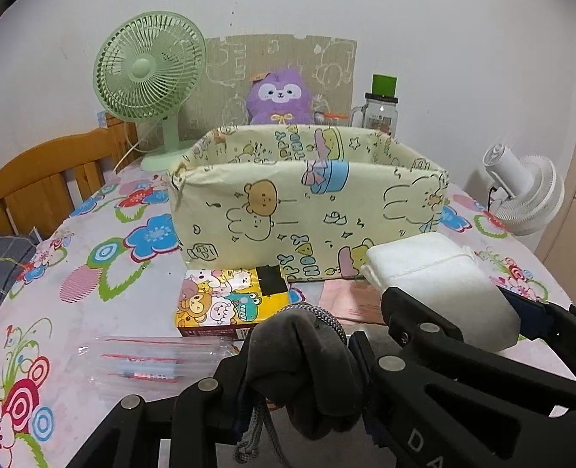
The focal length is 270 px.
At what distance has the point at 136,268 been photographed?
22.4 centimetres

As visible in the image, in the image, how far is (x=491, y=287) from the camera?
108 millimetres

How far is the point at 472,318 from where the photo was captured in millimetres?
98

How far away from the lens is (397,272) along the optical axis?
13.3cm

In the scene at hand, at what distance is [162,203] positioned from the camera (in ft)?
1.127

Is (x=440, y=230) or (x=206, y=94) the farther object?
(x=206, y=94)

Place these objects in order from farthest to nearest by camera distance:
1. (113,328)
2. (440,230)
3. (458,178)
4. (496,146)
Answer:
(458,178) > (496,146) > (440,230) > (113,328)

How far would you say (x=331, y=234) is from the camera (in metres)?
0.178

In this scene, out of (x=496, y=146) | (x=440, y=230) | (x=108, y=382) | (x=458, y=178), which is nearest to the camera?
(x=108, y=382)

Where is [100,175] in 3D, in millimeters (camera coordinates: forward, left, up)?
(610, 539, 187)

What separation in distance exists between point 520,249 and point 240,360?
0.375 m

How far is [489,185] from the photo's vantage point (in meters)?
0.732

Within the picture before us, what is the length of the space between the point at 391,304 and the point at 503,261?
0.239 meters

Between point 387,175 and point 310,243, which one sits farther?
point 310,243

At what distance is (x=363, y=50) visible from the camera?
1.717ft

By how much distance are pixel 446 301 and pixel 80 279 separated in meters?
0.311

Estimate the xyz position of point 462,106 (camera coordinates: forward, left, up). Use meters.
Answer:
(0.592, -0.499, 0.399)

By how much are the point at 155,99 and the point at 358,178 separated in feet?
1.327

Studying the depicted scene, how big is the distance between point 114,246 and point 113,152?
1.532ft

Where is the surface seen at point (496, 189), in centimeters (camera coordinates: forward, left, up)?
(57.7, -58.7, 14.9)

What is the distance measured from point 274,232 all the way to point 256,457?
5.34 inches

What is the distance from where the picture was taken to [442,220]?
0.998ft

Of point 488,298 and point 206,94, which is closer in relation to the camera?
point 488,298
